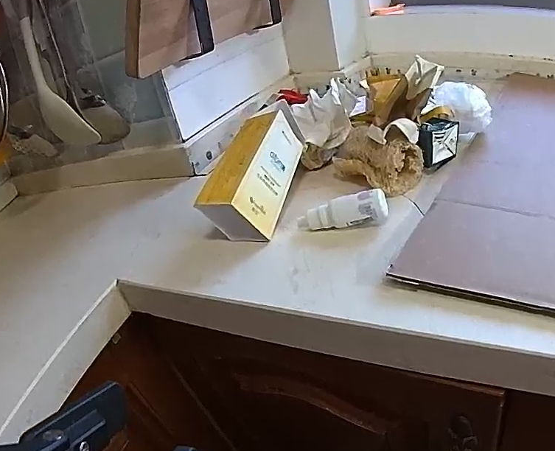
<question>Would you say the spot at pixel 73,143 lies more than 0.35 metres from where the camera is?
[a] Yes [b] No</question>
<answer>a</answer>
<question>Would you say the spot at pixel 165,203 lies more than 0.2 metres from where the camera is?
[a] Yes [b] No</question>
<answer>a</answer>
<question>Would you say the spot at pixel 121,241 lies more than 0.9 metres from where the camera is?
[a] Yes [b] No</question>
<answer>b</answer>
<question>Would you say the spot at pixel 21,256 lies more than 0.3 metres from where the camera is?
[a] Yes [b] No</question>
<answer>a</answer>
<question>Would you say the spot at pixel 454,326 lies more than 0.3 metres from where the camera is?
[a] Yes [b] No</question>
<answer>b</answer>
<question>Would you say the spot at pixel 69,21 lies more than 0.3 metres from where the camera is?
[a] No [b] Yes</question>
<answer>b</answer>
